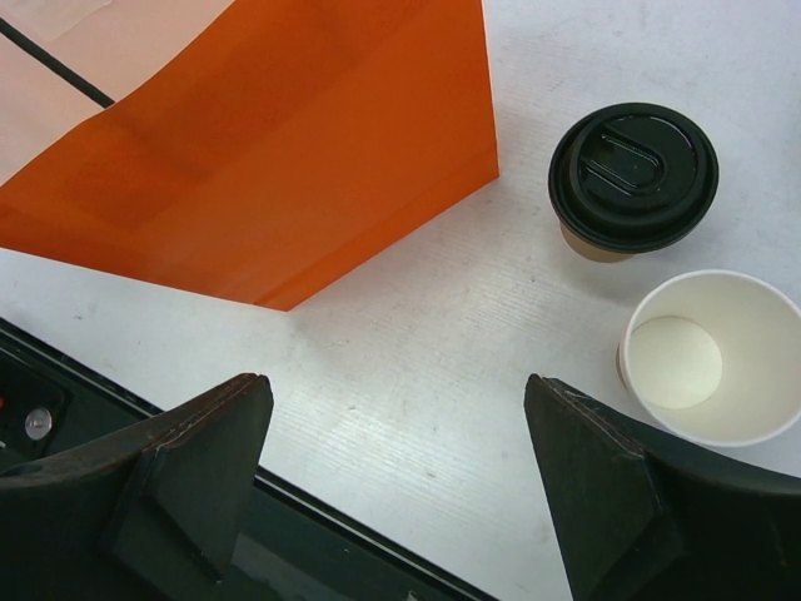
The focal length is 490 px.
Query: Does the gripper lie to the right of the black round plastic lid in the frame? Return a boolean.
Result: false
Query: Quick one: in the image, is the orange bag at (313, 128) right of the black round plastic lid or left of it?
Result: left
